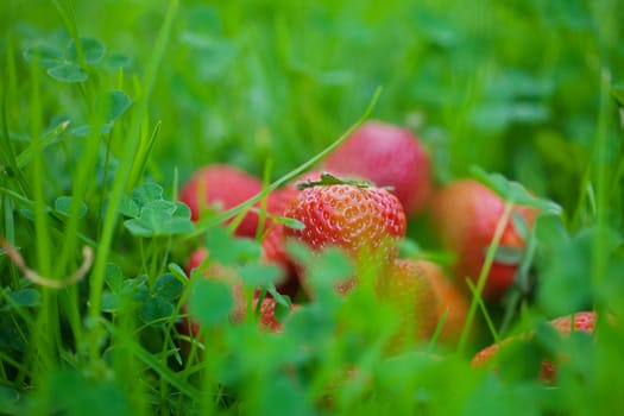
Not the pixel distance, the real one: how far is the strawberry seen at (348, 220) from the ripe red strawberry seen at (547, 365)?
Options: 0.266 m | 0.128 m | 0.061 m | 0.553 m
Answer: 0.061 m
Please identify which of the surface at (226, 195) and the strawberry seen at (348, 220) is nearest the camera.
Options: the surface at (226, 195) | the strawberry seen at (348, 220)
Answer: the strawberry seen at (348, 220)
Depth reading at the ripe red strawberry seen at (547, 365)?
Options: 0.250 m | 0.170 m | 0.079 m | 0.115 m
Answer: 0.250 m
Along the viewing direction, how far away is the surface at (486, 228)?
Options: 0.921 m | 0.538 m | 0.314 m | 0.184 m
Answer: 0.314 m
What's the distance from my viewpoint to the surface at (269, 314)?
Options: 0.402 m | 0.261 m
Answer: 0.261 m
What's the depth of the surface at (203, 76) in this frame?
Options: 0.198 m | 0.390 m
Answer: 0.390 m
Work out how far the surface at (269, 314) is from the surface at (226, 195).
Options: 0.038 m | 0.075 m
Answer: 0.075 m
